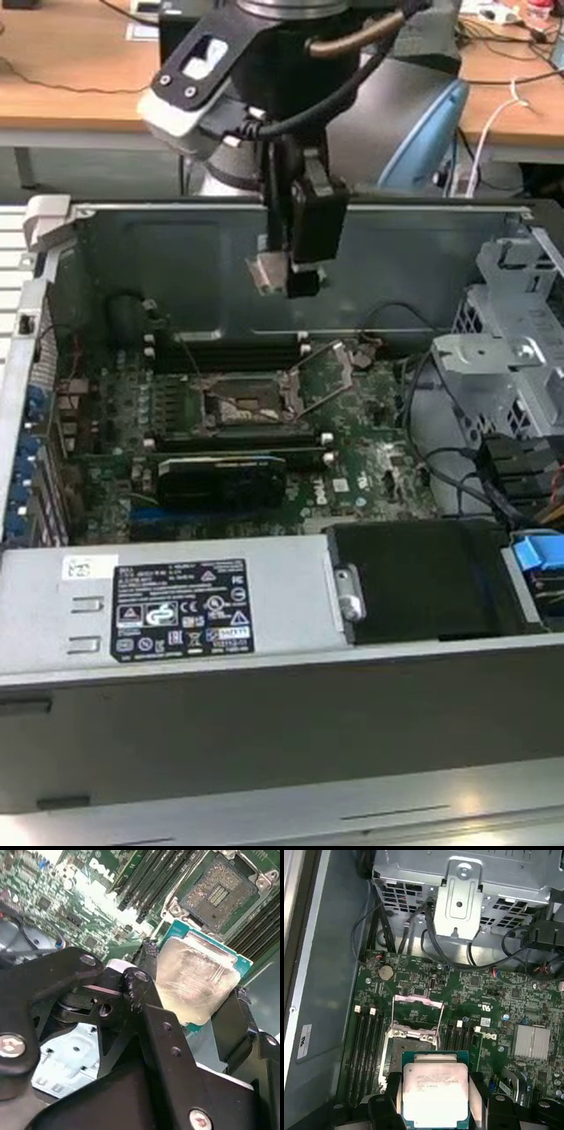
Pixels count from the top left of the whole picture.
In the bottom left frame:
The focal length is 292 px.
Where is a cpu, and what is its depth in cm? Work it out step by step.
Pixel: (195, 979)
Opposite edges: (157, 958), (225, 998)
Apparent size = √((225 - 157)² + (998 - 958)²) = 79 px
Real size ≈ 4.1 cm
Distance from the camera = focal length × real size / apparent size = 292 × 4.1 / 79 = 15.2 cm
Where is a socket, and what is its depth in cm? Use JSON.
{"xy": [220, 889], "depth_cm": 27.7}
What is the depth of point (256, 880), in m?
0.270
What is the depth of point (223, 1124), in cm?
7.3
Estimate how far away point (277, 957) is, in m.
0.310
